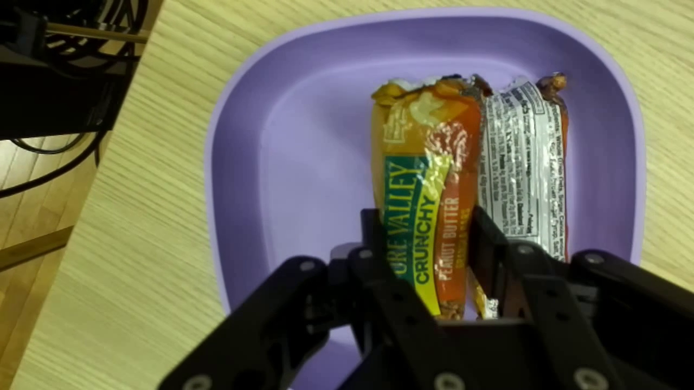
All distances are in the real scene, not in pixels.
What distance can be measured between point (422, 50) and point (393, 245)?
3.60 inches

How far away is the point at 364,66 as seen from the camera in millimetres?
189

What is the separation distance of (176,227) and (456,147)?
16.0 cm

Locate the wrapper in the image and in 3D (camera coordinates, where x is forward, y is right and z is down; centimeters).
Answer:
(520, 168), at (16.1, 6.9, -0.9)

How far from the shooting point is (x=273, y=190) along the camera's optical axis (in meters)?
0.207

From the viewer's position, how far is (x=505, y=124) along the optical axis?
0.527 feet

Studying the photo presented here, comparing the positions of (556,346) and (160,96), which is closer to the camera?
(556,346)

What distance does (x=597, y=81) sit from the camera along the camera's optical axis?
15.9 cm

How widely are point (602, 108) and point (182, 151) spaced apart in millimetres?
199

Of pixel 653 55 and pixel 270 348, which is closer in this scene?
pixel 270 348

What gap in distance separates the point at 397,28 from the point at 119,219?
181mm

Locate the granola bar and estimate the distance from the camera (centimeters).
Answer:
[429,162], 14.2 centimeters

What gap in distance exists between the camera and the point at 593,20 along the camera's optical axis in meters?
0.175

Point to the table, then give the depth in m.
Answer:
(146, 216), 0.220 m

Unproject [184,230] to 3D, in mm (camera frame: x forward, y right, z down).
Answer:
(219, -92, 22)

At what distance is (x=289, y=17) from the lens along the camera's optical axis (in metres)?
0.189

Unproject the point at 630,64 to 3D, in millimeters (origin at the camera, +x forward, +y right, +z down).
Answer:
(177, 125, -56)

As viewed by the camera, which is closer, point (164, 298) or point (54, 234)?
point (164, 298)

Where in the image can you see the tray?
(309,135)

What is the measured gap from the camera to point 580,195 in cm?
18.6

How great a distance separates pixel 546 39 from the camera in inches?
6.22
